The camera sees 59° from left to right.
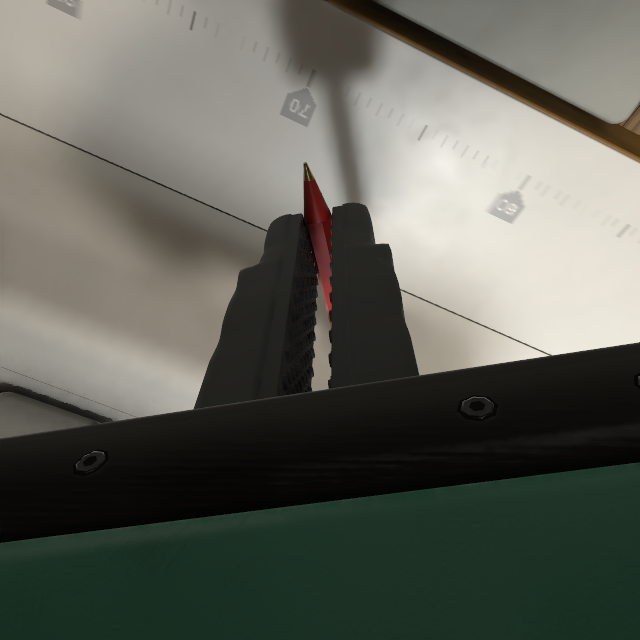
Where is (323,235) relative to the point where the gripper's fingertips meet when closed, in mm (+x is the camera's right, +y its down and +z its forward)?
(0, -1, -10)

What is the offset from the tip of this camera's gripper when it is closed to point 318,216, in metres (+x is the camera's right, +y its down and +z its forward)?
(-0.002, -0.006, -0.013)

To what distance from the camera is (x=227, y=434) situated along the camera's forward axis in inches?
2.90

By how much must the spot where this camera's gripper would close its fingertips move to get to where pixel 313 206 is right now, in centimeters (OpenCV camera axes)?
(-0.3, -0.9, -1.5)

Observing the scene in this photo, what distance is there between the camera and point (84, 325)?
33.6 centimetres

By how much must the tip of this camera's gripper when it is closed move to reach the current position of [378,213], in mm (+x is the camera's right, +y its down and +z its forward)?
(26, -24, 76)

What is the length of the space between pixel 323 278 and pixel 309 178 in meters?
0.04

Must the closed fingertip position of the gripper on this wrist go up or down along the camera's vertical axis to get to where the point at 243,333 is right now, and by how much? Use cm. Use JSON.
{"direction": "down", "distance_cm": 2.8}

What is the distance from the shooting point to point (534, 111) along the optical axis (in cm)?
22.1

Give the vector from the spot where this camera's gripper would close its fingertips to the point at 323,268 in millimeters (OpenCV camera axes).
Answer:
(0, 8, -1)

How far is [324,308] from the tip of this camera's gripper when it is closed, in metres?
0.12

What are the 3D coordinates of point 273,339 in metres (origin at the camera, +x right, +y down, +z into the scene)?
(-0.009, 0.004, 0.114)

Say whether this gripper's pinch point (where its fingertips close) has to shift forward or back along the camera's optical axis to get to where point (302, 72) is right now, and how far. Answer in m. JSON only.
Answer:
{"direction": "forward", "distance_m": 0.040}

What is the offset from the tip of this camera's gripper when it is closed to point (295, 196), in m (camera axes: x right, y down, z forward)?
(-0.013, -0.032, 0.076)

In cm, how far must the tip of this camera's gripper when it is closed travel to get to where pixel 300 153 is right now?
7.9

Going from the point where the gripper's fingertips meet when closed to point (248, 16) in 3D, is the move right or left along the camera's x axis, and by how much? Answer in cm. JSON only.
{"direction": "left", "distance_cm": 2.9}

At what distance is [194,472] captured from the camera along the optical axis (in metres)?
0.07

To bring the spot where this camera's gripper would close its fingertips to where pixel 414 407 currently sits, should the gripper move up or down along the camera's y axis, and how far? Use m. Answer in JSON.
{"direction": "down", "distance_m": 0.036}
